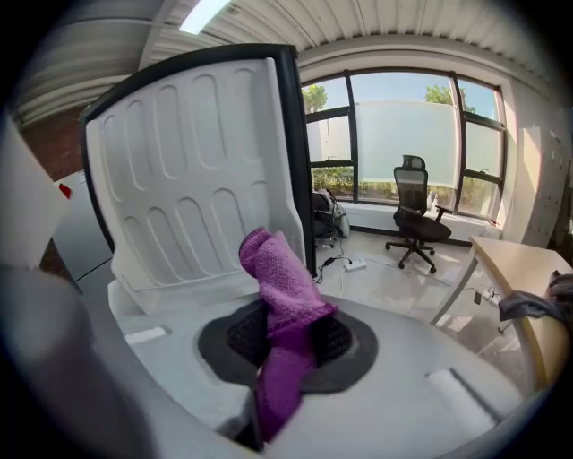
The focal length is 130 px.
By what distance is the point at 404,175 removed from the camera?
1.122m

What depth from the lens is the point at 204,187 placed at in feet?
0.566

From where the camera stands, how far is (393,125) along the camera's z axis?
131.4cm

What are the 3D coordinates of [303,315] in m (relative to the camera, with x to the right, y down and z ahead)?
(0.008, 0.047, 0.065)

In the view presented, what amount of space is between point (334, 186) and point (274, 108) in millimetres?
2305

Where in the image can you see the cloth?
(279, 273)

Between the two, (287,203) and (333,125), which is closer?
(287,203)

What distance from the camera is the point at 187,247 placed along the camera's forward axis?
0.193 m

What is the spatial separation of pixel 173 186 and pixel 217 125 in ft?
0.348

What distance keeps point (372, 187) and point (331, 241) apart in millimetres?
1093

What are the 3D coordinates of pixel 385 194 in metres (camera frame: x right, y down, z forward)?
(1.516, -0.509, 1.850)

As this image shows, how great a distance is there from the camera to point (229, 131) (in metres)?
0.155

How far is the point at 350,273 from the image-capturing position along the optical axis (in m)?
1.308

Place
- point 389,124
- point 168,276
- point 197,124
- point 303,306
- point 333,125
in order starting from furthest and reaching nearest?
1. point 333,125
2. point 389,124
3. point 168,276
4. point 197,124
5. point 303,306

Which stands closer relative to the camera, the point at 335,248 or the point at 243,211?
the point at 243,211

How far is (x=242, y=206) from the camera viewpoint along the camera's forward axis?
0.200 metres

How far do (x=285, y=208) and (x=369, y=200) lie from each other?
7.401ft

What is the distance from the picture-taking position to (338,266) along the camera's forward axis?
4.692ft
